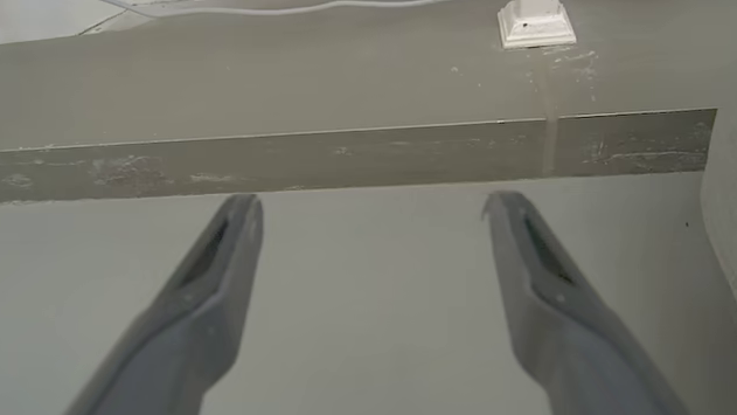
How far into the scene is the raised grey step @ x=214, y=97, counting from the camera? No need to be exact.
0.60 m
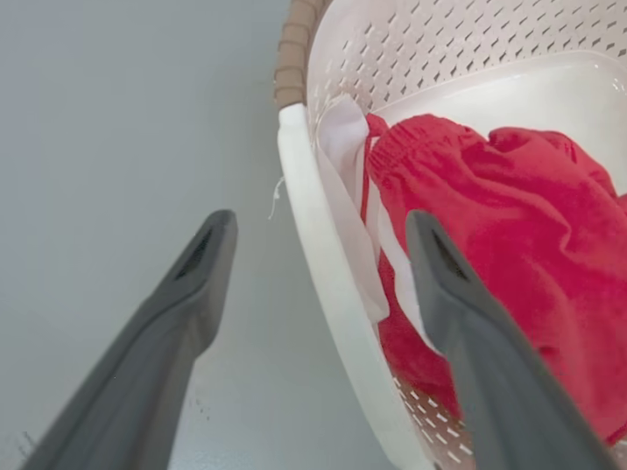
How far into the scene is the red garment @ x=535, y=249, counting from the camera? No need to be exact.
0.16 m
